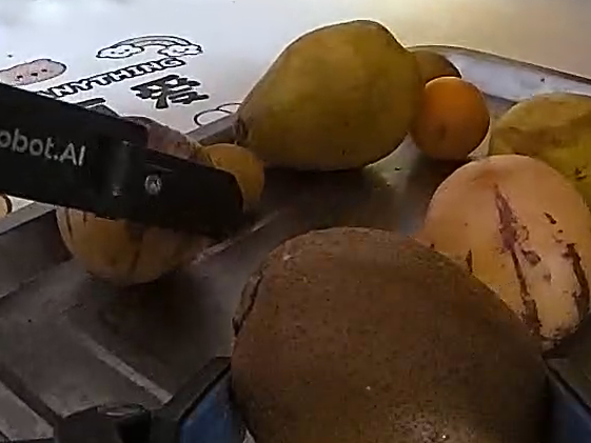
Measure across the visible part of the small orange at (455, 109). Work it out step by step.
Real size ≈ 3.3 cm
Edge pixels: (439, 159), (465, 80)
Size in the image = sqrt((465 - 439)^2 + (159 - 80)^2) = 83 px
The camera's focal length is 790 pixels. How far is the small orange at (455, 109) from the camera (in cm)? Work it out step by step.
Distance from the camera = focal length * real size / size in the image = 790 * 3.3 / 83 = 31.4 cm
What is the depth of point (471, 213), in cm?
19.6
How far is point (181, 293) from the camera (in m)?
0.232
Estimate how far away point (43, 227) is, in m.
0.240
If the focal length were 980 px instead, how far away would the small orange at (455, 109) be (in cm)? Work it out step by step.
Distance from the camera = focal length * real size / size in the image = 980 * 3.3 / 83 = 39.0 cm
